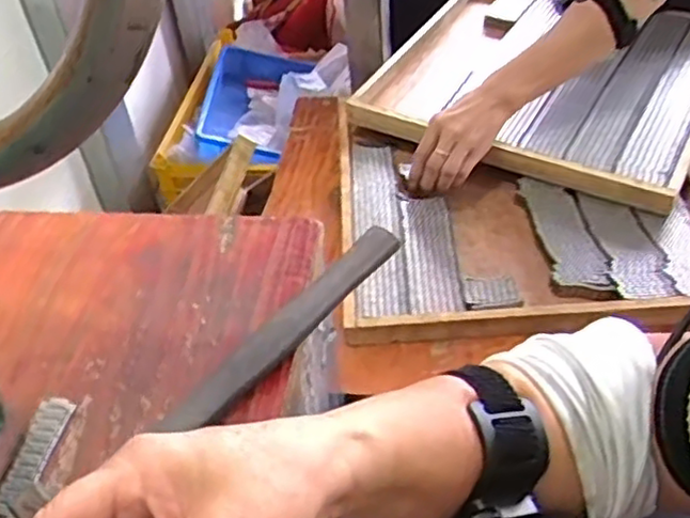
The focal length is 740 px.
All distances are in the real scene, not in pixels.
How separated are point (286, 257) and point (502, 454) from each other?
239 mm

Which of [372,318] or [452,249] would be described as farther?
[452,249]

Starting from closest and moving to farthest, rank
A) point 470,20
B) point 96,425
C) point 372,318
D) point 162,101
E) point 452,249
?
point 96,425
point 372,318
point 452,249
point 470,20
point 162,101

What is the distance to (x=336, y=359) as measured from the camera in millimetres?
712

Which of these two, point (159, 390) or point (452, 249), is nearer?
point (159, 390)

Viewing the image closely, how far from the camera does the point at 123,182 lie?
1.293 meters

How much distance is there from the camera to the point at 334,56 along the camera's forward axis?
1457mm

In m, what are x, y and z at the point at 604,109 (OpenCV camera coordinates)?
(0.321, -0.186, 0.919)

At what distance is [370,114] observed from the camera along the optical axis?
0.941 metres

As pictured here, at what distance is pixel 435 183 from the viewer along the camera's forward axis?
83.0cm

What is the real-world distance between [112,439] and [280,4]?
1475mm

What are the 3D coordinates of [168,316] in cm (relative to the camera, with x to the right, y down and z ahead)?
(-11.5, 3.8, 48.3)

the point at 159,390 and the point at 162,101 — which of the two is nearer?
the point at 159,390

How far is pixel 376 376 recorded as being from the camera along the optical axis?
708 millimetres

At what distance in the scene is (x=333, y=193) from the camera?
0.921 m

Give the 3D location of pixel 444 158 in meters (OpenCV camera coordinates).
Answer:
(0.110, -0.110, 0.815)

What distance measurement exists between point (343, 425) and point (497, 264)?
53.0cm

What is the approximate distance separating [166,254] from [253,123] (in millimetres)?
1015

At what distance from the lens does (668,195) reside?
792 mm

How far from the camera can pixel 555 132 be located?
2.882 feet

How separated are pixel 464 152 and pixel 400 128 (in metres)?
0.139

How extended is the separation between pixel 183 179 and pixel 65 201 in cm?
20.9

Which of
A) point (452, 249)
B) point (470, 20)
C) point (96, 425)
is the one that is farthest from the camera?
point (470, 20)
